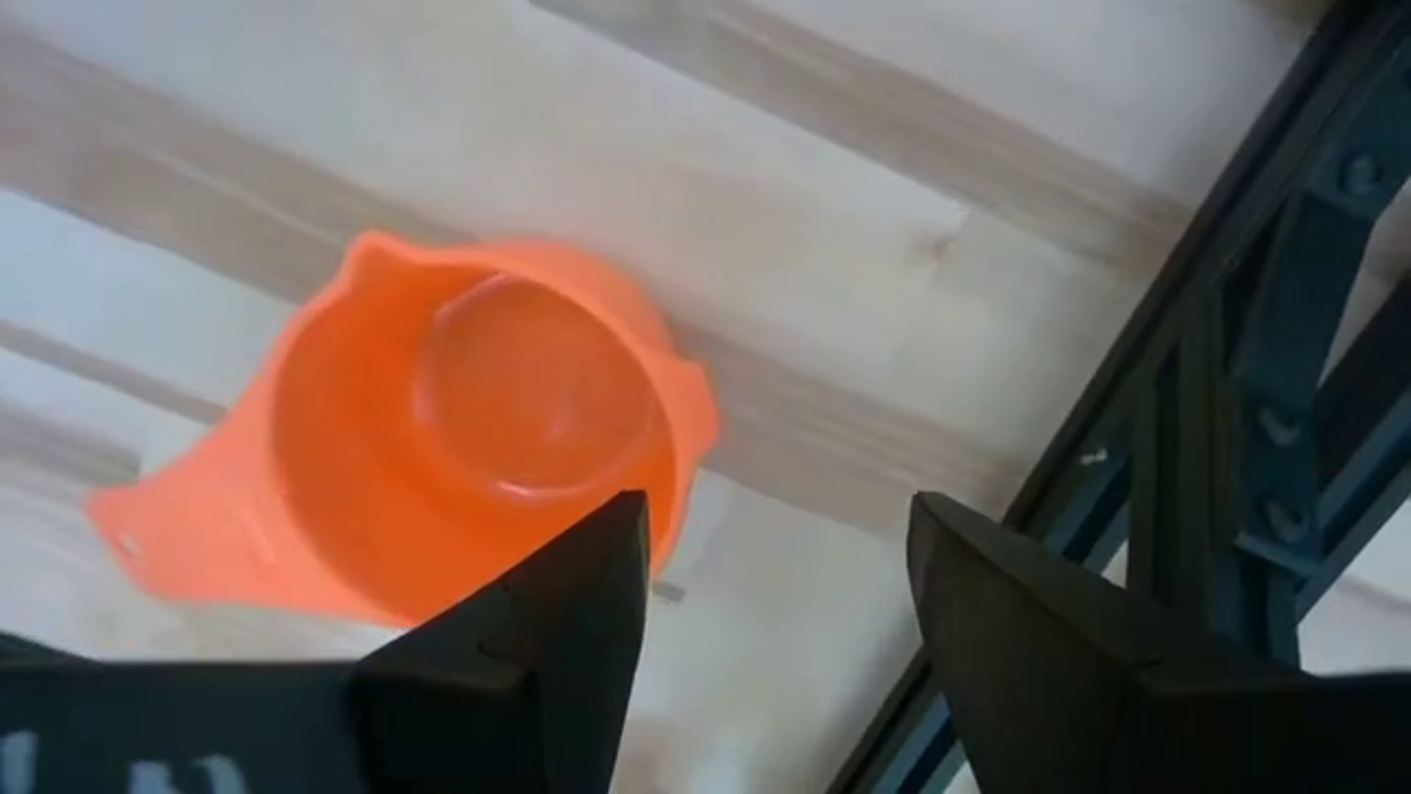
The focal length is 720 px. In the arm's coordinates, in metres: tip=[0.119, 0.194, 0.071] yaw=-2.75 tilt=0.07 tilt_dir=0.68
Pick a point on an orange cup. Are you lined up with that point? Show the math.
Orange cup: at (477, 395)
Going straight down, the gripper lands at: (778, 374)
Offset right in the picture ≈ -0.074 m
Offset up in the picture ≈ -0.006 m
Picture right, in the arm's axes = (cos(yaw), sin(yaw)) = (cos(-2.75), sin(-2.75)) = (-0.924, -0.382)
Picture up, in the arm's axes = (-sin(yaw), cos(yaw)) = (0.382, -0.924)
Move = offset right × picture right + offset up × picture up = -0.074 × (-0.924, -0.382) + (-0.006) × (0.382, -0.924) = (0.066, 0.034) m
Target = tip + move = (0.119, 0.194) + (0.066, 0.034) = (0.185, 0.228) m
Distance to move = √(0.066² + 0.034²) = 0.074 m
Lined up (within 0.02 m)? 0.074 ≥ 0.02, so no
